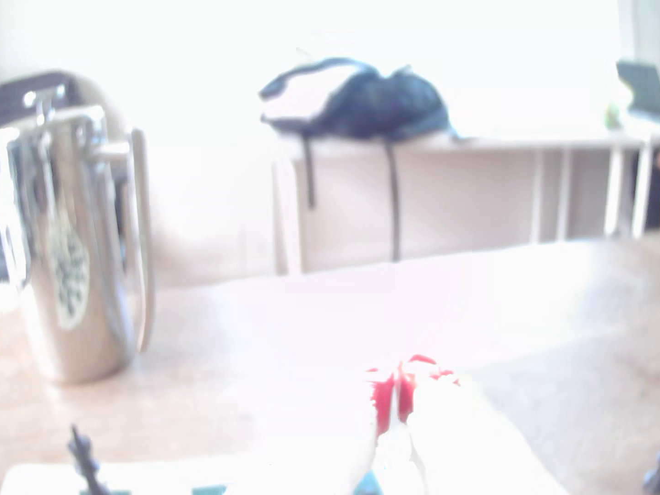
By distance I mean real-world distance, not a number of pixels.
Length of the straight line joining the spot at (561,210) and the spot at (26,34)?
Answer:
Approx. 1.71 meters.
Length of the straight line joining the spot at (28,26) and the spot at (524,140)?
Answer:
Approx. 1.36 meters.
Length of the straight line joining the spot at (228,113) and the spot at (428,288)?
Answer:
Approx. 0.99 meters.
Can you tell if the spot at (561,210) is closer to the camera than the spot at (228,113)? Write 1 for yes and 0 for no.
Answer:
0
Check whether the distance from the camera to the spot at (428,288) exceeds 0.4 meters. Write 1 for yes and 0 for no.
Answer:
1
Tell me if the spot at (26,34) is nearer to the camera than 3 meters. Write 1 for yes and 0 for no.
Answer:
1
